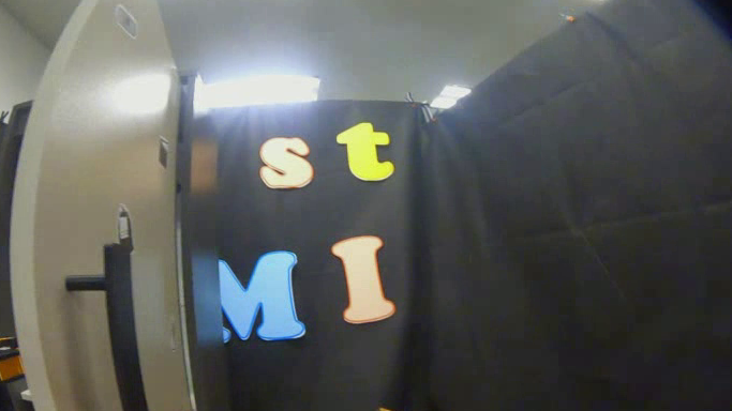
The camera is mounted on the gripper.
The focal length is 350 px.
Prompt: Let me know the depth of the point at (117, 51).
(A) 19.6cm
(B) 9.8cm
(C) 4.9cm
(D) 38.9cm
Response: A

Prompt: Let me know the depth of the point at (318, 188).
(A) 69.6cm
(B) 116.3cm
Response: B

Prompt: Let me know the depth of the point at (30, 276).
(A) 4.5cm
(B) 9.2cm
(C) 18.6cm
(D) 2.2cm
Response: B

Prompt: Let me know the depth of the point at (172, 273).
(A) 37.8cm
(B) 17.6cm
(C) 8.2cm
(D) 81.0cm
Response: A

